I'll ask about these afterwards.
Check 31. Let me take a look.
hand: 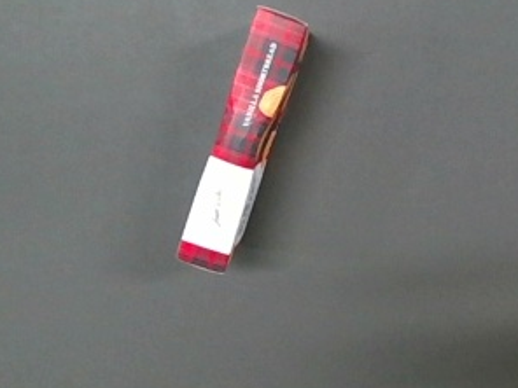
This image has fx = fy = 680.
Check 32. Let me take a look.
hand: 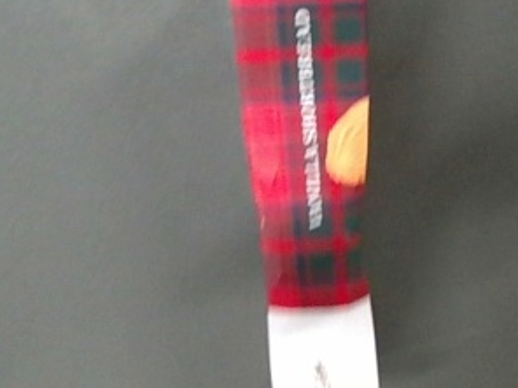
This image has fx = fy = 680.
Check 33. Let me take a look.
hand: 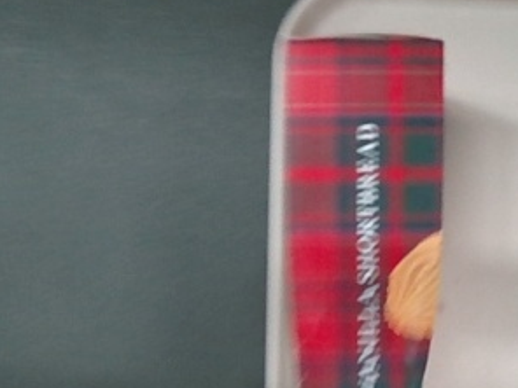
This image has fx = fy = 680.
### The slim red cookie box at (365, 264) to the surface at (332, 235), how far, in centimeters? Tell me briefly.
Straight line: 1.2 cm.

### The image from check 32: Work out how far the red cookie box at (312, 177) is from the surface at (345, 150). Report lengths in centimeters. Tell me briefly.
roughly 1.4 cm

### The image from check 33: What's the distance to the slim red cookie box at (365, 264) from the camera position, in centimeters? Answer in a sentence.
That's 17.4 cm.

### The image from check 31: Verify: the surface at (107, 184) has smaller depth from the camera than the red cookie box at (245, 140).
no

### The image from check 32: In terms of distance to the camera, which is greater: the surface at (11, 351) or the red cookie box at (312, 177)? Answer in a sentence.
The surface at (11, 351) is farther.

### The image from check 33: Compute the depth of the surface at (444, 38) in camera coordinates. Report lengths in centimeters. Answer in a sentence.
It's 27.5 cm away.

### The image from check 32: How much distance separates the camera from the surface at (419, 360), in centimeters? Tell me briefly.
Somewhere near 35.8 cm.

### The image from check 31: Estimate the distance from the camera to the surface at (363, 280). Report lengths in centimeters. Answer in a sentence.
It's about 65.6 cm away.

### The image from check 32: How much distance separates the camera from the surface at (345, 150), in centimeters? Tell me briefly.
21.8 cm or so.

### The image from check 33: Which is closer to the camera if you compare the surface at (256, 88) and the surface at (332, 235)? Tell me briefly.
The surface at (332, 235), by the look of it.

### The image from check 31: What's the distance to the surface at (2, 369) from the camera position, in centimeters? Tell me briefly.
Somewhere near 70.4 cm.

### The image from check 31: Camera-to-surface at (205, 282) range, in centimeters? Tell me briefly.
About 67.1 cm.

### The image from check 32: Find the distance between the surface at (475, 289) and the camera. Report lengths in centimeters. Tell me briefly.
34.3 cm or so.

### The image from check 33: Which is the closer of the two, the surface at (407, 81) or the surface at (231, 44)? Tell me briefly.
Looks like the surface at (407, 81).

